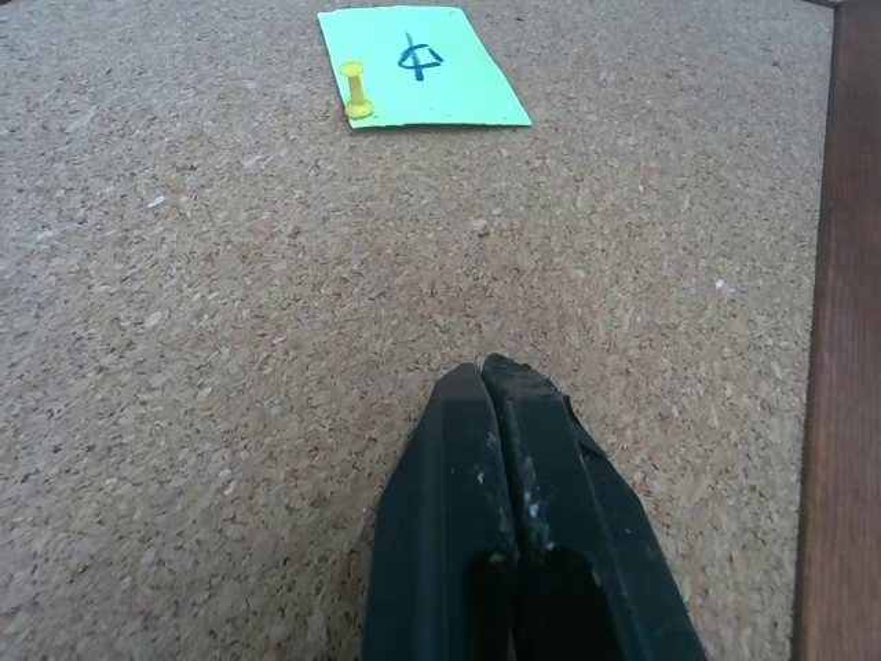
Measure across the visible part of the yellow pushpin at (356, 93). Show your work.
Physical span ≈ 1.4 cm
Opposite edges: (353, 63), (360, 119)
Apparent span = √((360 − 353)² + (119 − 63)²) = 56 px
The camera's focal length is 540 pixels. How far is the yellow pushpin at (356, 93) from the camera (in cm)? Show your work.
Depth = focal length × physical span / apparent span = 540 × 1.4 / 56 = 13.5 cm
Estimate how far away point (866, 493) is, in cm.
9.6
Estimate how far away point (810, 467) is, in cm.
9.9
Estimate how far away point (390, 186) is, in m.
0.137
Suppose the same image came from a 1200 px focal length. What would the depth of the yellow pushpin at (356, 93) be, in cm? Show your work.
Depth = focal length × physical span / apparent span = 1200 × 1.4 / 56 = 30.0 cm
